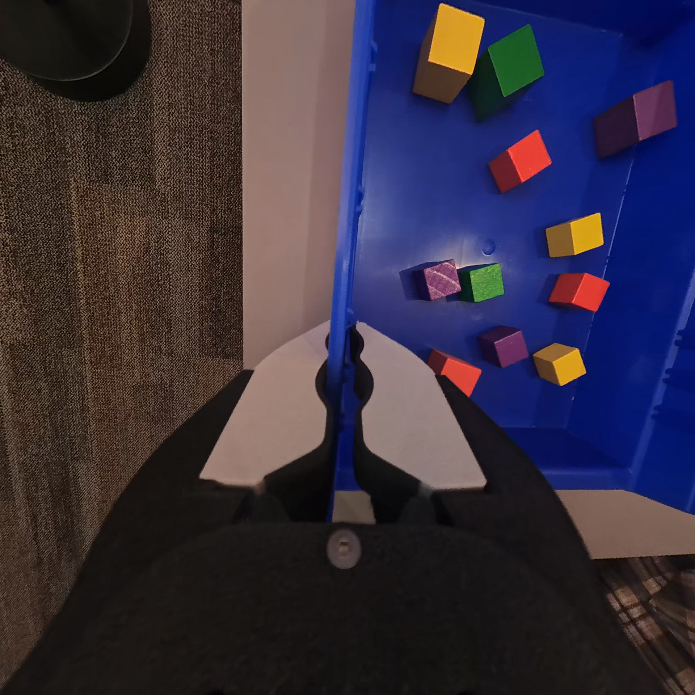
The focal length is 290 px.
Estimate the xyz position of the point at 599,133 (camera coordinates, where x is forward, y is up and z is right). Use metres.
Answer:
(0.184, 0.135, 0.158)

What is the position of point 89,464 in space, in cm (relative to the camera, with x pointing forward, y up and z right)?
(96.2, -38.8, -85.1)

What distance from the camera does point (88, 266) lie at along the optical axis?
83.5cm

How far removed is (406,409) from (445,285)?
4.62 inches

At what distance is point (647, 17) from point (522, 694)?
30.2 centimetres

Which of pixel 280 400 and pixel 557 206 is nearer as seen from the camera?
pixel 280 400

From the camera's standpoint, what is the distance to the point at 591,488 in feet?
0.615

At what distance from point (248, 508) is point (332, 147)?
0.628 ft

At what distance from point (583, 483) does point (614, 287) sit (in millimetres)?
133

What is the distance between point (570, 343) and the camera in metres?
0.216

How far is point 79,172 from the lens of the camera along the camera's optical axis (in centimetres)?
78.6

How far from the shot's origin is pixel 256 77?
163 millimetres

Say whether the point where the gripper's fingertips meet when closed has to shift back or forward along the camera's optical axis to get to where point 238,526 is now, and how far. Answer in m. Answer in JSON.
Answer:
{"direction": "back", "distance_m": 0.092}

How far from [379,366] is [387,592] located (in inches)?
2.44

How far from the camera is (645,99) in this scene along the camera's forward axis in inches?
6.35

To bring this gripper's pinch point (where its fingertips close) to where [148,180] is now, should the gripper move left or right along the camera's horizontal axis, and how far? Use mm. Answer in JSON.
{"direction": "left", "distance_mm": 548}

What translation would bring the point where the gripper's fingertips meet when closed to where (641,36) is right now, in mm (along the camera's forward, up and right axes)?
(32, 177, 177)

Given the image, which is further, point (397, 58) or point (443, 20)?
point (397, 58)

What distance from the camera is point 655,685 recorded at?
40mm

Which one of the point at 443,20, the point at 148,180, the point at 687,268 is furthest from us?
the point at 148,180

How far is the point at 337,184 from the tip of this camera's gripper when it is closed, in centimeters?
9.7

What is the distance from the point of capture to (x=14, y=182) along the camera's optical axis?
776mm

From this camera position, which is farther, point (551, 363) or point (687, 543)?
point (687, 543)

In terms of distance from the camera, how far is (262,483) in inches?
2.47

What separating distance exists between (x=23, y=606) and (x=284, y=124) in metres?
1.807

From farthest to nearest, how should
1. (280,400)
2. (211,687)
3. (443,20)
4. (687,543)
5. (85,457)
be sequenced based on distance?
(85,457) → (687,543) → (443,20) → (280,400) → (211,687)

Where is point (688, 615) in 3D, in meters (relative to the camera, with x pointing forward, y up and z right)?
(0.312, -0.287, 0.365)
